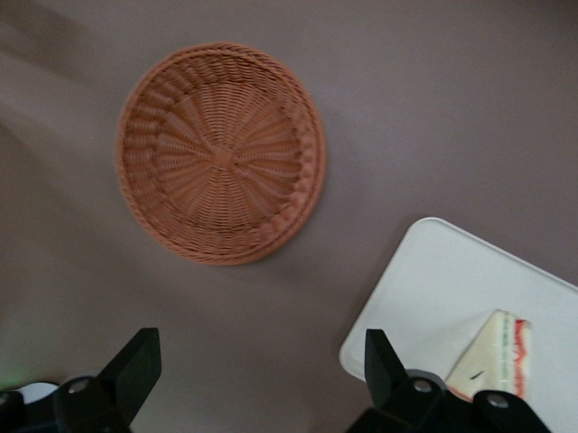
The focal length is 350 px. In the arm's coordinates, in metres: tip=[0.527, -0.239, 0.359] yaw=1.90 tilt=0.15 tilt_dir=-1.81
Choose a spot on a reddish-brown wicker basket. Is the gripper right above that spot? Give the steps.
Reddish-brown wicker basket: pixel (221, 140)
Going straight down, the gripper lands at: (313, 235)
Gap right in the picture ≈ -0.127 m
Gap up in the picture ≈ 0.139 m
Picture right, in the arm's axes = (cos(yaw), sin(yaw)) = (cos(1.90), sin(1.90)) = (-0.323, 0.946)
Picture up, in the arm's axes = (-sin(yaw), cos(yaw)) = (-0.946, -0.323)
Move = gap right × picture right + gap up × picture up = -0.127 × (-0.323, 0.946) + 0.139 × (-0.946, -0.323) = (-0.090, -0.165) m
New position = tip + move = (0.527, -0.239) + (-0.090, -0.165) = (0.437, -0.404) m
Distance to move = √((-0.090)² + (-0.165)²) = 0.188 m
Lined up (within 0.02 m)? 0.188 ≥ 0.02, so no
